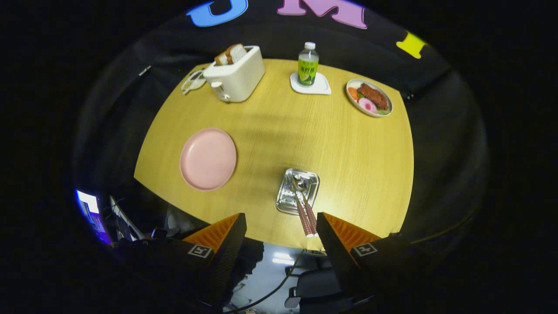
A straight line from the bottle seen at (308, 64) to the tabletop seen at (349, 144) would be 11.8 inches long.
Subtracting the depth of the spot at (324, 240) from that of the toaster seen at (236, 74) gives 7.5 inches.
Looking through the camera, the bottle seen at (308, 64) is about 12.6 inches away.
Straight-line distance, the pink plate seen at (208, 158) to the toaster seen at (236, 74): 11.7 inches.
